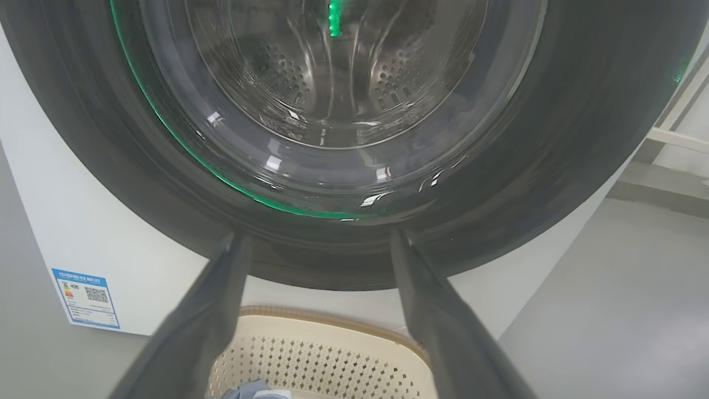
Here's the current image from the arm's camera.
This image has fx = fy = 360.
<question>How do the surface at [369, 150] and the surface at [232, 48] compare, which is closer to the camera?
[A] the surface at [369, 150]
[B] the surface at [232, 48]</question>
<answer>[B]</answer>
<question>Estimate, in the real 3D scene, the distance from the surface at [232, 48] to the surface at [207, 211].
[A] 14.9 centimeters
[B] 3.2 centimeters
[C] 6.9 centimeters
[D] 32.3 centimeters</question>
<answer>[A]</answer>
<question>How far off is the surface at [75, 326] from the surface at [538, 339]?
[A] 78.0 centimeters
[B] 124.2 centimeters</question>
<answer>[A]</answer>
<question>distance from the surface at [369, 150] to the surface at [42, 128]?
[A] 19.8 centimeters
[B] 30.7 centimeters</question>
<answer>[B]</answer>
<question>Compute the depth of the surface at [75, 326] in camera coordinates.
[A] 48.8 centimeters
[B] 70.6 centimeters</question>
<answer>[A]</answer>
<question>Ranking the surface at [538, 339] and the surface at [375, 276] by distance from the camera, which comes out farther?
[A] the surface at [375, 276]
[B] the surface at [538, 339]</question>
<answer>[B]</answer>
